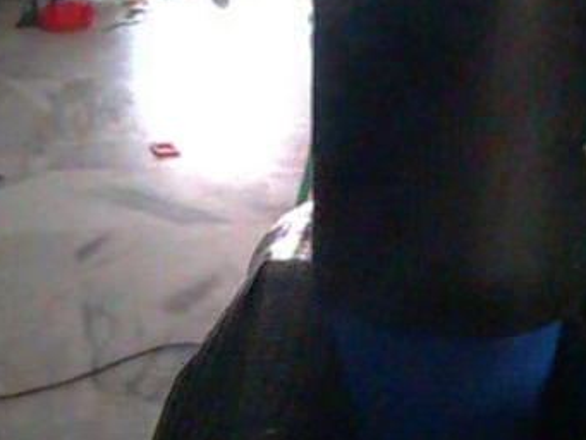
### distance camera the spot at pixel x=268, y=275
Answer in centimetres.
It's roughly 7.0 centimeters from the lens.

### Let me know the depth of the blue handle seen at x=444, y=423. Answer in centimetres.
6.2 centimeters or so.

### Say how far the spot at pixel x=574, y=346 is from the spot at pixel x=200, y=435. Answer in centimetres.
The distance is about 3.5 centimeters.

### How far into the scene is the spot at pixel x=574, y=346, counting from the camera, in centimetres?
Close to 6.4 centimeters.

